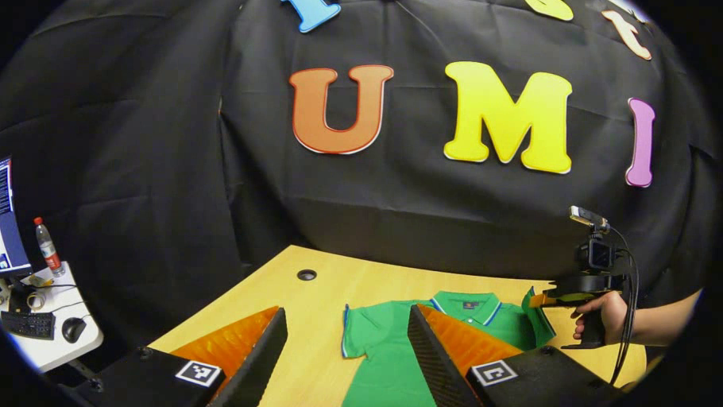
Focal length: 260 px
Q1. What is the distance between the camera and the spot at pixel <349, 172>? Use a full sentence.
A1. The photo places the spot at pixel <349, 172> at a depth of 66.9cm.

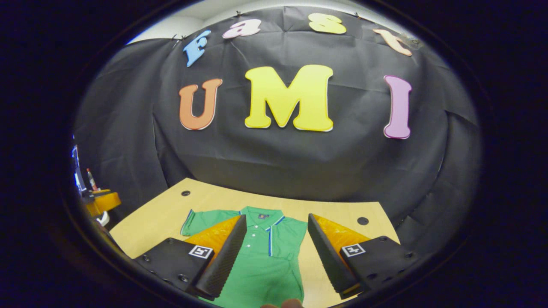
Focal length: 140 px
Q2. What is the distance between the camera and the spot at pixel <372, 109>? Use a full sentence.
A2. The photo places the spot at pixel <372, 109> at a depth of 40.1cm.

